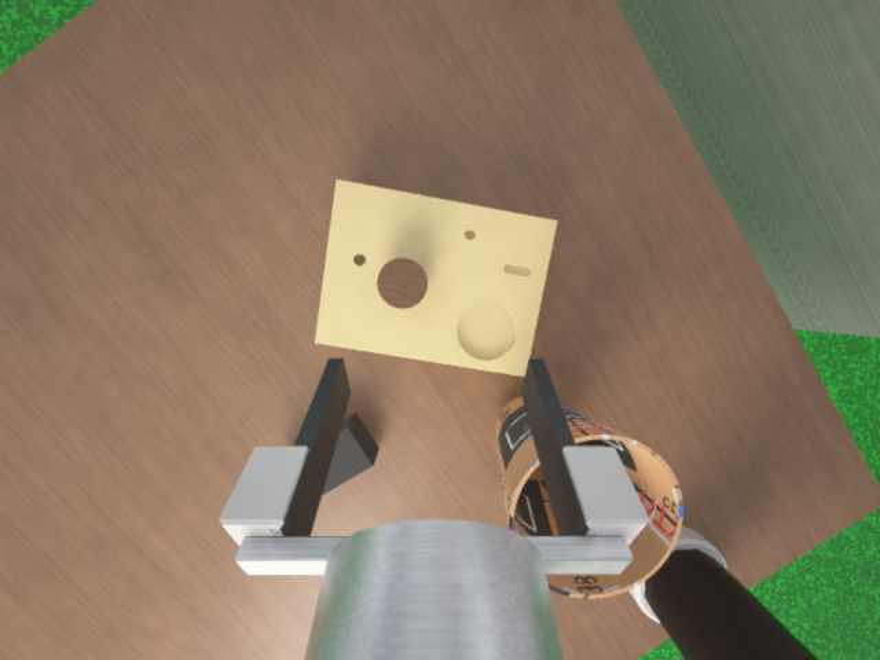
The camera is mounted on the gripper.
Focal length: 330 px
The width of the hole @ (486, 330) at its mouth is 4.6 cm.
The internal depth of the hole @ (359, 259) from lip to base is 1.1 cm.
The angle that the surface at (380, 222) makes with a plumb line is 90 degrees.
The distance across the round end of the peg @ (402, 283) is 3.4 cm.
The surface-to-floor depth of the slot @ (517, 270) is 0.3 cm.
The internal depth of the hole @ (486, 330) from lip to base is 0.4 cm.
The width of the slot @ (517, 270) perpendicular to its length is 0.7 cm.
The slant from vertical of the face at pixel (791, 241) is 0 degrees.
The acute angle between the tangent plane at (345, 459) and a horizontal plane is 0 degrees.
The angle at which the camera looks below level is 83 degrees.
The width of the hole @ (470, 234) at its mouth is 0.8 cm.
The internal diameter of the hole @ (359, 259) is 0.9 cm.
